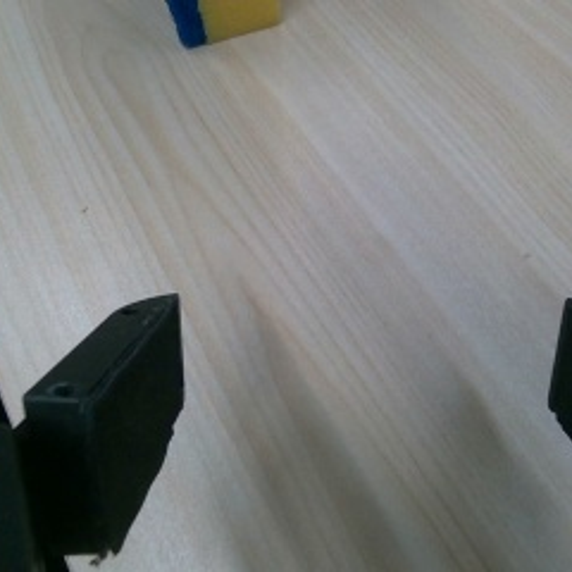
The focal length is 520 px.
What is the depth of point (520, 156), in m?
0.147
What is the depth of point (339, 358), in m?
0.130
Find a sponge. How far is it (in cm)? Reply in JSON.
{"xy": [213, 27], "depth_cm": 16.6}
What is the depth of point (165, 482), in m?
0.122
